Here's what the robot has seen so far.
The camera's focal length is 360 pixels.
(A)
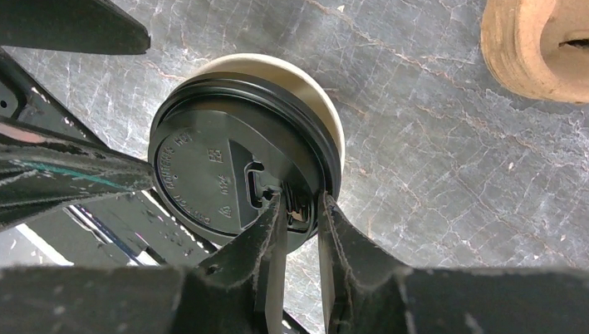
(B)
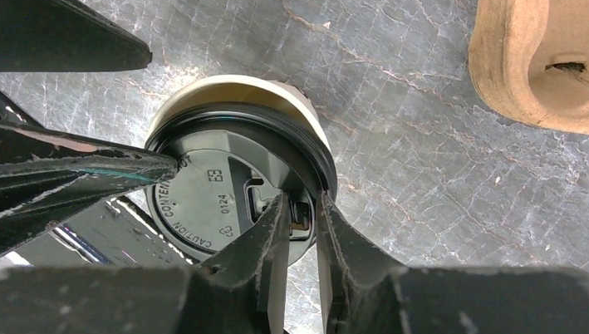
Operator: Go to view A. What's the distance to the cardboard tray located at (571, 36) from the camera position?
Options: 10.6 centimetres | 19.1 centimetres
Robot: 19.1 centimetres
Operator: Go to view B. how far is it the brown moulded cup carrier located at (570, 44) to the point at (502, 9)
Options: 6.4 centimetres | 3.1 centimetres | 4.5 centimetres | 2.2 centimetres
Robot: 6.4 centimetres
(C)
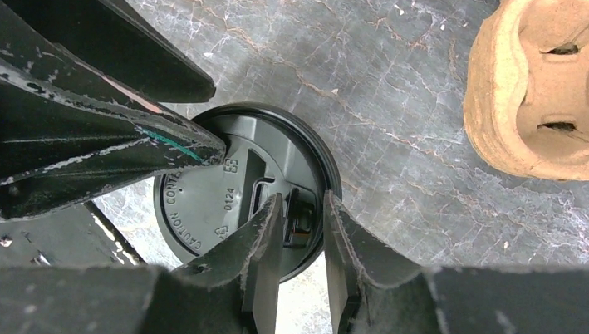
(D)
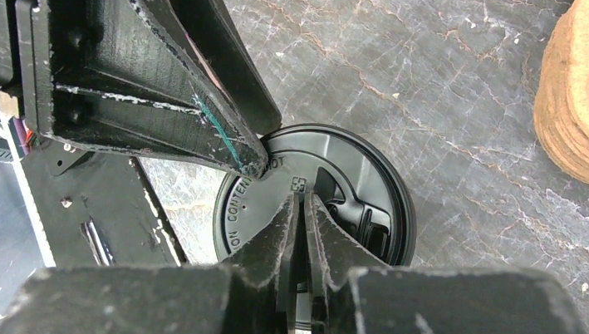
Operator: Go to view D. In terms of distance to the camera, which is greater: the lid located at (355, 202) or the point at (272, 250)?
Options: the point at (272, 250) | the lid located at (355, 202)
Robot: the lid located at (355, 202)
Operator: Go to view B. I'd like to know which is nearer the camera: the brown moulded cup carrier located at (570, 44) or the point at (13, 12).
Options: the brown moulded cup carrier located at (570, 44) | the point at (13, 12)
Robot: the point at (13, 12)
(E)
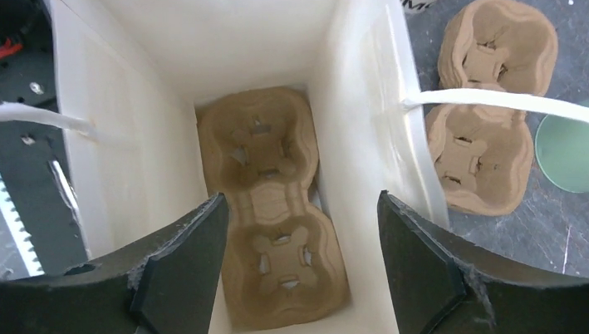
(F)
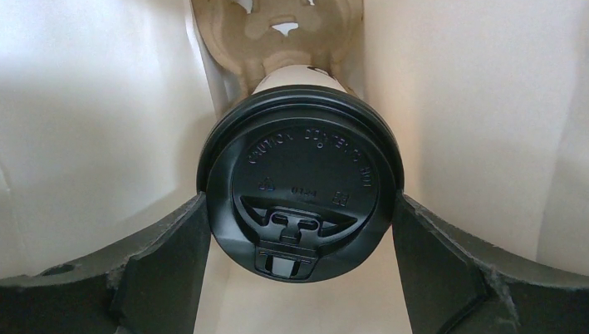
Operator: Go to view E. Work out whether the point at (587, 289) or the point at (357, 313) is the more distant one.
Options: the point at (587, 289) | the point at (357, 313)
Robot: the point at (357, 313)
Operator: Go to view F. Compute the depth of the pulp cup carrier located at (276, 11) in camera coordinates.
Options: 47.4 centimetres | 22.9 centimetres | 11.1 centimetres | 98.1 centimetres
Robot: 22.9 centimetres
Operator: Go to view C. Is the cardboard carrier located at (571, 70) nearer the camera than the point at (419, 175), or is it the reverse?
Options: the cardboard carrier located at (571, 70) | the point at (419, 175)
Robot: the cardboard carrier located at (571, 70)
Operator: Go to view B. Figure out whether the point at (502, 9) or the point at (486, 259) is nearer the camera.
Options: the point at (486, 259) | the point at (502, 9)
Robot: the point at (502, 9)
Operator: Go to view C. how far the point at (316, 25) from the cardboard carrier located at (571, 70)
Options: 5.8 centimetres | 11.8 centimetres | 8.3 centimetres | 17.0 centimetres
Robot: 17.0 centimetres
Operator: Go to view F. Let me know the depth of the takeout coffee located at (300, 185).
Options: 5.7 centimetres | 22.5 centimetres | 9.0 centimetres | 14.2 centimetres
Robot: 14.2 centimetres
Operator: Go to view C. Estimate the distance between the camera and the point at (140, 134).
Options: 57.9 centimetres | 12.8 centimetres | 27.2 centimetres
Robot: 12.8 centimetres
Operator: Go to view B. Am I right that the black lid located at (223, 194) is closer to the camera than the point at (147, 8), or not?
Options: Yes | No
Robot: Yes
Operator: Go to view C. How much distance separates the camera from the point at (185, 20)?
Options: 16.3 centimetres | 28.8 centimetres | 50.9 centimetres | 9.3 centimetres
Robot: 28.8 centimetres
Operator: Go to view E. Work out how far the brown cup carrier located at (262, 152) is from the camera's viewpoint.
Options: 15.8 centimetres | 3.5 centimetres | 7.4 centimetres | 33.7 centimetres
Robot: 33.7 centimetres
